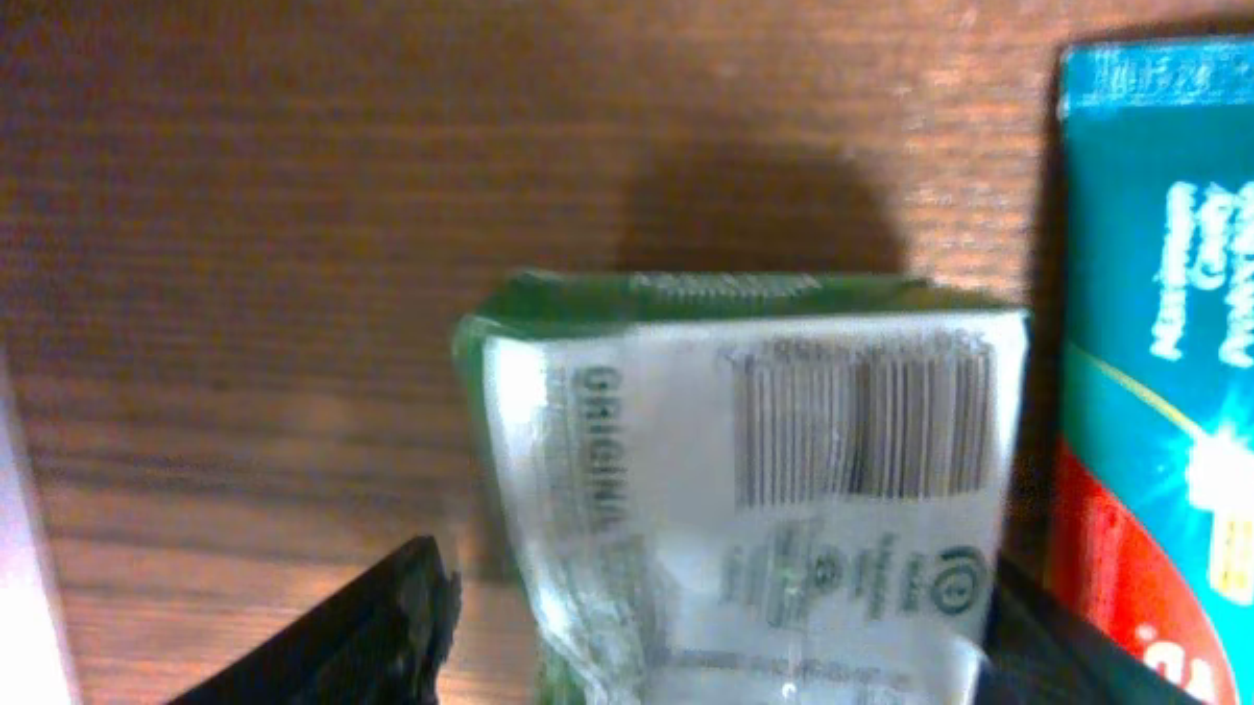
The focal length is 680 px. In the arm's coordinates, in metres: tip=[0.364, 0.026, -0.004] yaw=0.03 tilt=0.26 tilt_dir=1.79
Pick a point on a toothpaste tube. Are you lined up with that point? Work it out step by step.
Toothpaste tube: at (1198, 119)
Going straight down, the gripper lands at: (660, 575)
Error right in the picture ~ 0.063 m
Error up in the picture ~ 0.062 m
Picture right, in the arm's axes = (cos(yaw), sin(yaw)) = (cos(0.03), sin(0.03)) = (1.000, 0.030)
Picture up, in the arm's axes = (-sin(yaw), cos(yaw)) = (-0.030, 1.000)
Move = error right * picture right + error up * picture up = 0.063 * (1.000, 0.030) + 0.062 * (-0.030, 1.000) = (0.061, 0.064) m
Goal = tip + move = (0.364, 0.026) + (0.061, 0.064) = (0.425, 0.090) m
Length of the move = sqrt(0.061**2 + 0.064**2) = 0.088 m
Lined up (within 0.02 m)? 0.088 >= 0.02, so no
